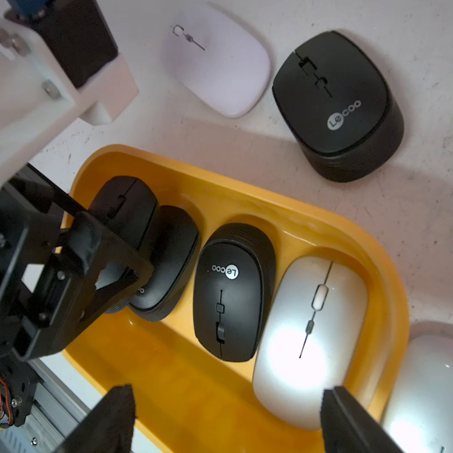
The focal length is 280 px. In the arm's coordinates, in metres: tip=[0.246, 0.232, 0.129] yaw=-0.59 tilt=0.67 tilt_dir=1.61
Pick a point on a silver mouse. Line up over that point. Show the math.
Silver mouse: at (313, 342)
Going straight down, the gripper lands at: (298, 338)
Gap right in the image ~ 0.009 m
Gap up in the image ~ -0.001 m
Image right, in the arm's axes = (cos(yaw), sin(yaw)) = (cos(-0.59), sin(-0.59)) = (0.831, -0.556)
Image up, in the arm's axes = (-sin(yaw), cos(yaw)) = (0.556, 0.831)
Move = gap right * image right + gap up * image up = 0.009 * (0.831, -0.556) + (-0.001) * (0.556, 0.831) = (0.007, -0.006) m
Goal = tip + move = (0.246, 0.232) + (0.007, -0.006) = (0.253, 0.226) m
Distance to move = sqrt(0.007**2 + (-0.006)**2) = 0.009 m
Lined up before moving (within 0.02 m)? 0.009 < 0.02, so yes
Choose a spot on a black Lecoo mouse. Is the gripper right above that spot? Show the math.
Black Lecoo mouse: at (227, 294)
Going straight down, the gripper lands at: (298, 338)
Gap right in the image ~ -0.050 m
Gap up in the image ~ 0.024 m
Image right, in the arm's axes = (cos(yaw), sin(yaw)) = (cos(-0.59), sin(-0.59)) = (0.831, -0.556)
Image up, in the arm's axes = (-sin(yaw), cos(yaw)) = (0.556, 0.831)
Move = gap right * image right + gap up * image up = -0.050 * (0.831, -0.556) + 0.024 * (0.556, 0.831) = (-0.028, 0.048) m
Goal = tip + move = (0.246, 0.232) + (-0.028, 0.048) = (0.218, 0.280) m
Distance to move = sqrt((-0.028)**2 + 0.048**2) = 0.056 m
Lined up (within 0.02 m)? 0.056 >= 0.02, so no
